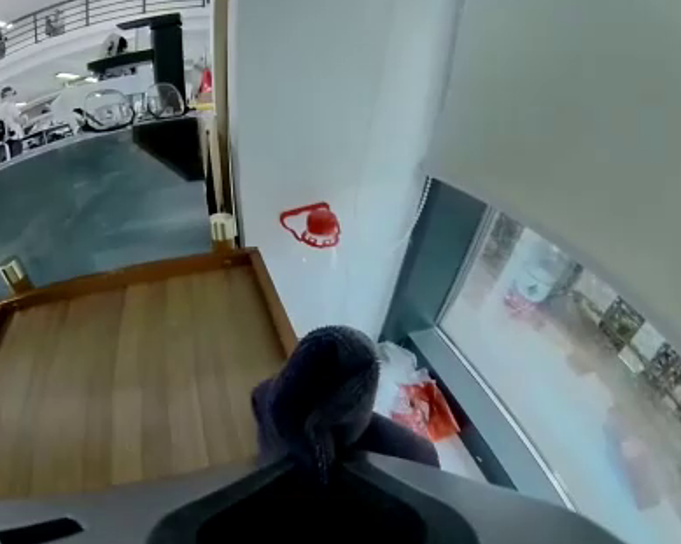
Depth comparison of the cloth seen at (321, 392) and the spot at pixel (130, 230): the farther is the spot at pixel (130, 230).
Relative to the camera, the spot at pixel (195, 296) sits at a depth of 21.8 cm.
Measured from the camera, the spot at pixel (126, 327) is 17.5 cm away.
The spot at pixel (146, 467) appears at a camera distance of 9.9 cm.
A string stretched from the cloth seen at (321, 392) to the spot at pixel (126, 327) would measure 19.1 cm.
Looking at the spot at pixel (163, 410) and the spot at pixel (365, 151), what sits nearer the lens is the spot at pixel (163, 410).
